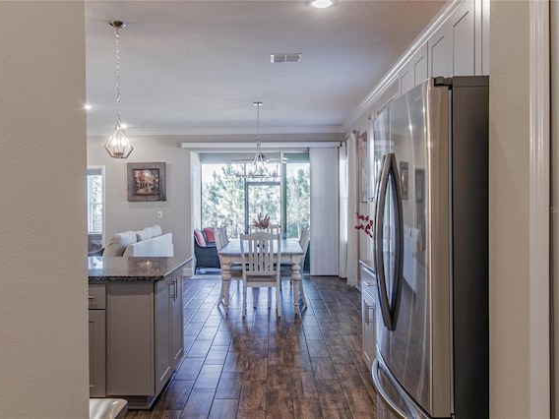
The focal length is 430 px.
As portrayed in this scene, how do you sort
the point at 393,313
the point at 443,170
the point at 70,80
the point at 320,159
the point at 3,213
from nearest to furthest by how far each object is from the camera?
the point at 3,213 < the point at 70,80 < the point at 443,170 < the point at 393,313 < the point at 320,159

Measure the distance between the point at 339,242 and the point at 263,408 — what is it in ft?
16.2

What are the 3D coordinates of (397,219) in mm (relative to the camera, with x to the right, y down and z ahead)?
(452, 40, 1659)

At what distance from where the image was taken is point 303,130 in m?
7.44

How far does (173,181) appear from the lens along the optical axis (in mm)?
7436

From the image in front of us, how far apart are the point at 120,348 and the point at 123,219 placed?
5178mm

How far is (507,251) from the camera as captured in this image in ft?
3.87

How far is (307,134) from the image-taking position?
7.50m

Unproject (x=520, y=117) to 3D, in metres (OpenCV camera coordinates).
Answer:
(0.61, -0.23, 1.09)

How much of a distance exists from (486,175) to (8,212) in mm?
1374

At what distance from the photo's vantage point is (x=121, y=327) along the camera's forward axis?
8.59 feet

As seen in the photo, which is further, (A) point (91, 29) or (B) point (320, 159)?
(B) point (320, 159)

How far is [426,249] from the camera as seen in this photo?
146cm

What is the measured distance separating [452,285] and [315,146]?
20.0 ft

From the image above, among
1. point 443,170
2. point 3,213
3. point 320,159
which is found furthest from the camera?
point 320,159

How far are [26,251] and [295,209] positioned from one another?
24.6 ft

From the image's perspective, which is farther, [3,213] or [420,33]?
[420,33]

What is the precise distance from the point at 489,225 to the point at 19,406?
4.18 feet

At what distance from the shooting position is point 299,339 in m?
4.01

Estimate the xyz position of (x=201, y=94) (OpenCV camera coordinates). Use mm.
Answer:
(-934, -1368, 5099)

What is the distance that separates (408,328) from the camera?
159 centimetres

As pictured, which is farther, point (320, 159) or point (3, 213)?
point (320, 159)

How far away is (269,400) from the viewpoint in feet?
9.13
